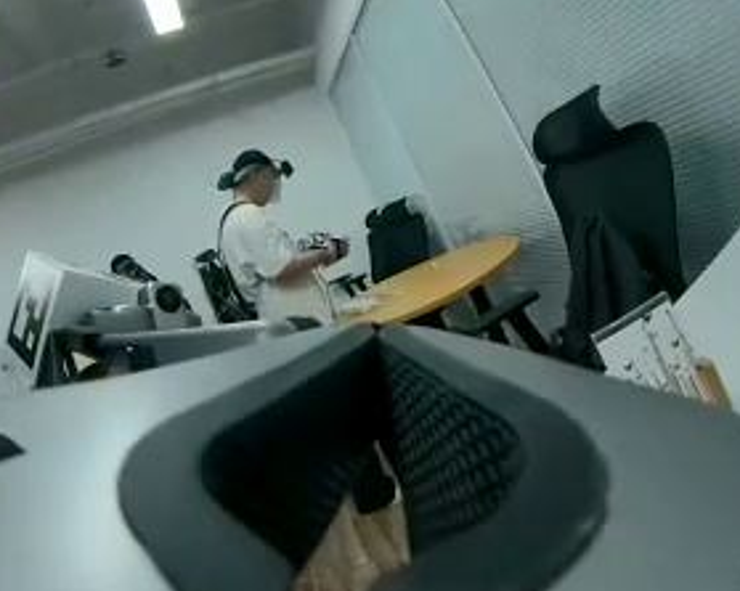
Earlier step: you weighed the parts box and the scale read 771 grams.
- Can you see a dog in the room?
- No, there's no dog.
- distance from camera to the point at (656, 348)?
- About 370 millimetres.
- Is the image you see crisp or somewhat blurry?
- Somewhat blurry.
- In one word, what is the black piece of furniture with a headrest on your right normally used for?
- Sitting
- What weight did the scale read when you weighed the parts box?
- The scale read 771 grams.
